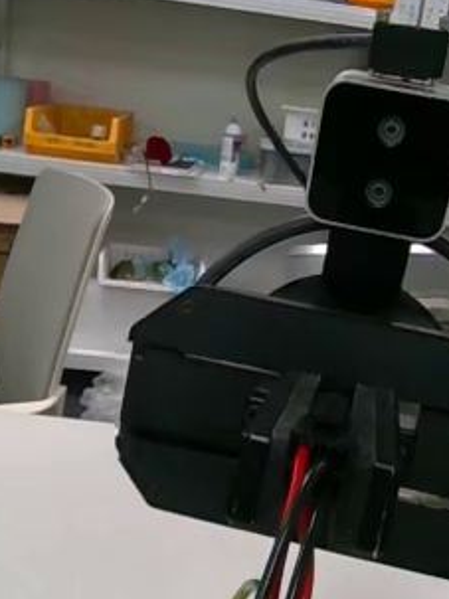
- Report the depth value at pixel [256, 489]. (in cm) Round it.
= 15
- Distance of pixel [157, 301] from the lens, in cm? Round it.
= 281
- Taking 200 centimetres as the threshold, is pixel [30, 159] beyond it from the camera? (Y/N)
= Y
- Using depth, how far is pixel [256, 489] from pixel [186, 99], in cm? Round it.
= 291
